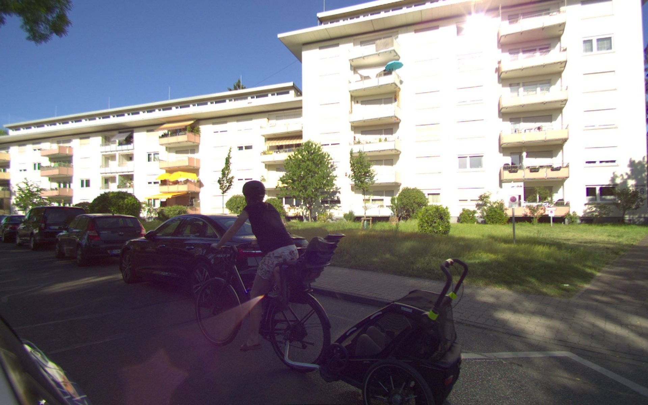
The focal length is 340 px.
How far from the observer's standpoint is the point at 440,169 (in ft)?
94.6

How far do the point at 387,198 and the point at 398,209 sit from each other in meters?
4.22

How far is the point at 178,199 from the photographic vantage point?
37.8 metres

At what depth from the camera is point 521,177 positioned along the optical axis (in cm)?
2559

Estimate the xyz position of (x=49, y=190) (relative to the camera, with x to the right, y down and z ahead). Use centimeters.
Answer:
(-3862, -156, 4817)

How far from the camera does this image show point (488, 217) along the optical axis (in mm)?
25153

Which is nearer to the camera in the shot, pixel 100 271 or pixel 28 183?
pixel 100 271

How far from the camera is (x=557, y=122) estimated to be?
86.4ft

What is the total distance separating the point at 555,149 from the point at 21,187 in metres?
67.3

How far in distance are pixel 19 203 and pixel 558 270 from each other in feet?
179

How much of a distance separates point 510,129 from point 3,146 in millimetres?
66559

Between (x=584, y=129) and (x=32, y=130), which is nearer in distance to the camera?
(x=584, y=129)

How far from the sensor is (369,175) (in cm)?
1896

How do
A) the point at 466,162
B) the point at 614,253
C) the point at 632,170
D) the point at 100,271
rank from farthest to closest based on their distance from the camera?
the point at 466,162, the point at 632,170, the point at 614,253, the point at 100,271

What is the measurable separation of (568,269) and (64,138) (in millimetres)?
56454

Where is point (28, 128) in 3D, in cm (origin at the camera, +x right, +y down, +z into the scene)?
(-4394, -1065, 5094)

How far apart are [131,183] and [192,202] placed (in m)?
11.2

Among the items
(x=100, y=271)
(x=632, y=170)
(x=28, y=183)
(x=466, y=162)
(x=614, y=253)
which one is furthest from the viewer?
(x=28, y=183)

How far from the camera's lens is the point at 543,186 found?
26513 mm

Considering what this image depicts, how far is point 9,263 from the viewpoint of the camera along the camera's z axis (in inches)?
445

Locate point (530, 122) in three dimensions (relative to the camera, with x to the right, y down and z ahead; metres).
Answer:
(16.97, -6.18, 27.04)

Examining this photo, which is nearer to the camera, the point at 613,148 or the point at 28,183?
the point at 613,148

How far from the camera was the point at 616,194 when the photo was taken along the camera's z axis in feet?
91.7
